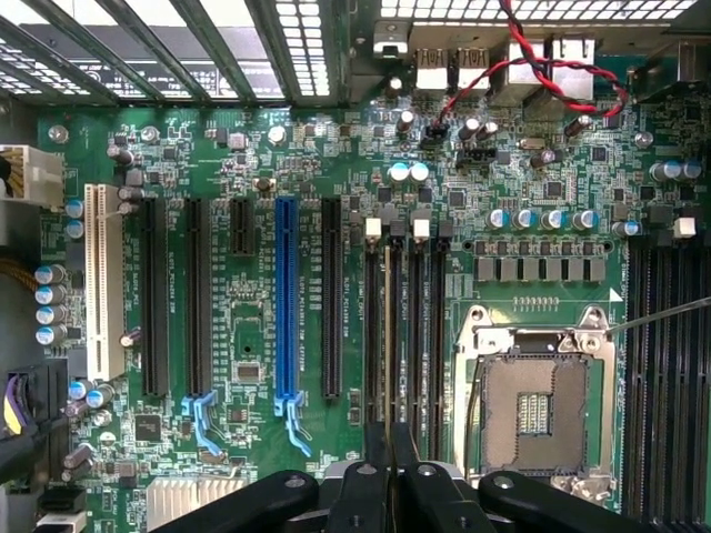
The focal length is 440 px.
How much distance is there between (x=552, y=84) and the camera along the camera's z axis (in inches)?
4.09

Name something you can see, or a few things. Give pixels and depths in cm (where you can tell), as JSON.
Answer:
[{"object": "ram", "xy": [388, 333]}, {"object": "square CPU socket", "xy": [533, 404], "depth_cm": 20.6}, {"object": "motherboard", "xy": [257, 168], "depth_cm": 20.2}]

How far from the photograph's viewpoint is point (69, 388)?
19.9 cm

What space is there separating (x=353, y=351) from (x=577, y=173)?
13.4cm

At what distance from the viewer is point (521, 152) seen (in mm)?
203

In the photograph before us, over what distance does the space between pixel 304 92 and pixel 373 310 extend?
0.101 m

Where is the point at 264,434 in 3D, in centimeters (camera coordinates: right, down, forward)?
(-4.2, 7.7, 20.6)

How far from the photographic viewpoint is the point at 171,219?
202 millimetres

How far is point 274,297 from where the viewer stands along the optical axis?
0.203 metres

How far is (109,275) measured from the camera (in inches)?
7.51

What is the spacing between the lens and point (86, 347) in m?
0.202

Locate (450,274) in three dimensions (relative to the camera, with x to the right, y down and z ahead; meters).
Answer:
(0.045, 0.002, 0.205)

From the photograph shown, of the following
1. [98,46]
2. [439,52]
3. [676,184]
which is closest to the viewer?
[98,46]

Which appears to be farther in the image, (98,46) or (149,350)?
(149,350)

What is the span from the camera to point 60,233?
0.658ft

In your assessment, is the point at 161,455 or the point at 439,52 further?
the point at 161,455

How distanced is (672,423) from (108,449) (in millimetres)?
269

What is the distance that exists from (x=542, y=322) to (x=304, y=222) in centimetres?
12.1
